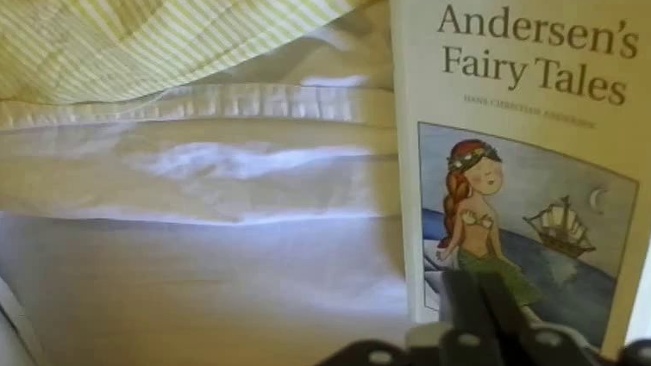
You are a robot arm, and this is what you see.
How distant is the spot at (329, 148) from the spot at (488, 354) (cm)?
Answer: 24.1
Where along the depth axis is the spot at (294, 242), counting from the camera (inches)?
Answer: 16.2
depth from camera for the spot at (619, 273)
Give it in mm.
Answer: 258
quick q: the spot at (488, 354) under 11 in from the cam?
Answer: yes
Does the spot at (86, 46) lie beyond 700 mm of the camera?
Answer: no
